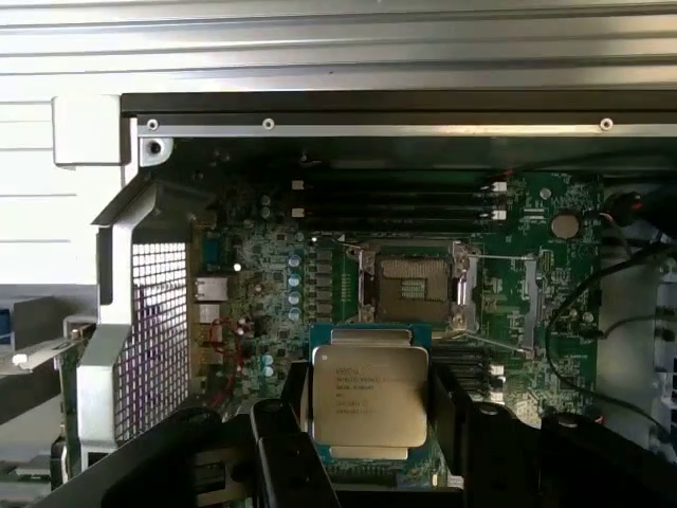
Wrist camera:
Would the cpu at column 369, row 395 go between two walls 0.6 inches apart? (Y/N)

N

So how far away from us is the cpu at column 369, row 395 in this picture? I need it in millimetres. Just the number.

140

